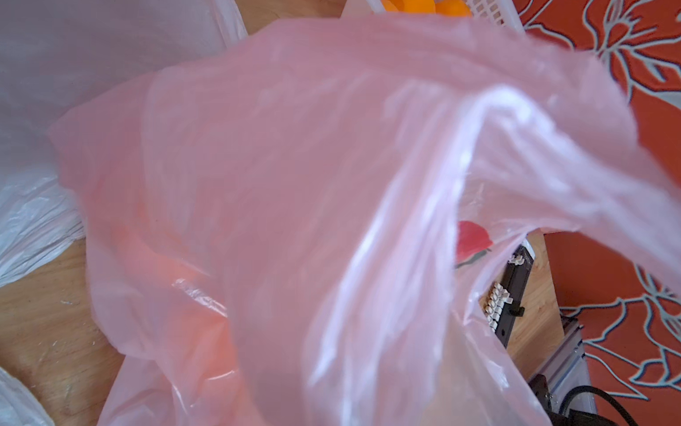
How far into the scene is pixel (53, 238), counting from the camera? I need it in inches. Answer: 7.7in
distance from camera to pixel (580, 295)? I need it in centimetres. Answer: 69.2cm
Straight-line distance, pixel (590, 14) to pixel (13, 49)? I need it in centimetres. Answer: 85.6cm
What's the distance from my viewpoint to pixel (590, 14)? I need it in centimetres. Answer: 60.7cm
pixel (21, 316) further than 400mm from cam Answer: nope
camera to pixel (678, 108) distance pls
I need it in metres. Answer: 0.538m
